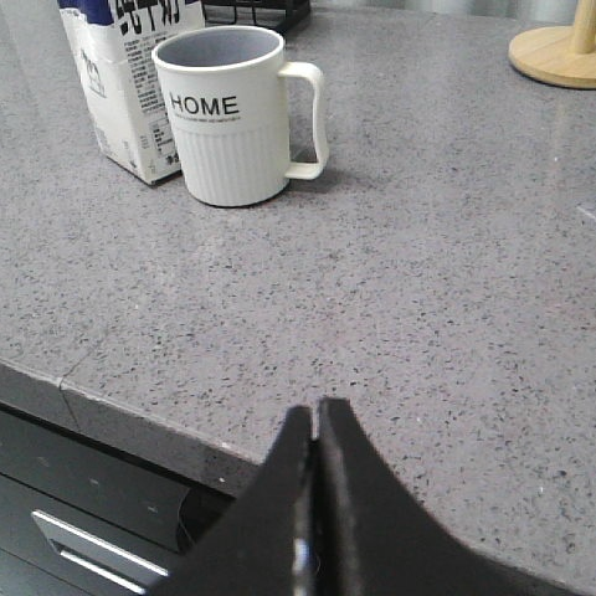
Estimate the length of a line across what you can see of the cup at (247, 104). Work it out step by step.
Real span ≈ 11.4 cm
Opposite edges: (227, 27), (271, 196)
Span in the image = √((271 - 227)² + (196 - 27)²) = 175 px
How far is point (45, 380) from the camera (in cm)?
30.6
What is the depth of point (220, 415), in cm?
28.1
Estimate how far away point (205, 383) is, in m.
0.297
